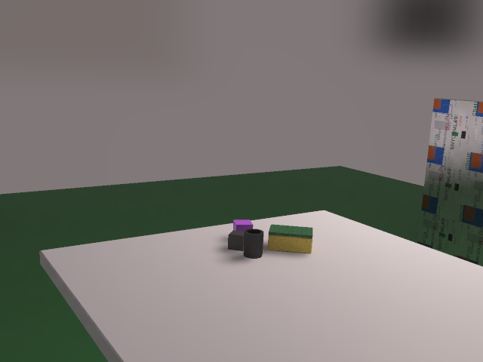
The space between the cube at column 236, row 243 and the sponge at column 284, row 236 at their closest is 4.5 centimeters.
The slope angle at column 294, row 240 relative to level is 89°.
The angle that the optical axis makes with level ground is 12°.
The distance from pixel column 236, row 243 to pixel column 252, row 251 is 5.5 centimeters.
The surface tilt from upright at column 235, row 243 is 0°.
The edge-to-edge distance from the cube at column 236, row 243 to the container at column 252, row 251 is 0.9 centimeters.
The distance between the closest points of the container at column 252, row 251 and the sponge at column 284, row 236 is 2.7 centimeters.
